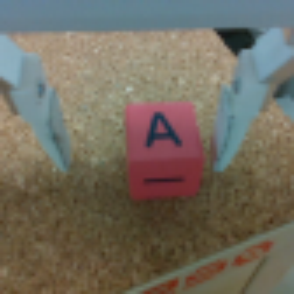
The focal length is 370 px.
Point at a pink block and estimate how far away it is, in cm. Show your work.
Position in the image: (162, 152)
Edge pixels: (164, 103), (164, 194)
Span in the image = 194 − 103 = 91 px
Physical span ≈ 4.3 cm
Depth = focal length × physical span ÷ span in the image = 370 × 4.3 ÷ 91 = 17.5 cm
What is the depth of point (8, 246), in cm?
16.7
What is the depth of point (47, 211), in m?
0.18
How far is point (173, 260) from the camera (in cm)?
16.7
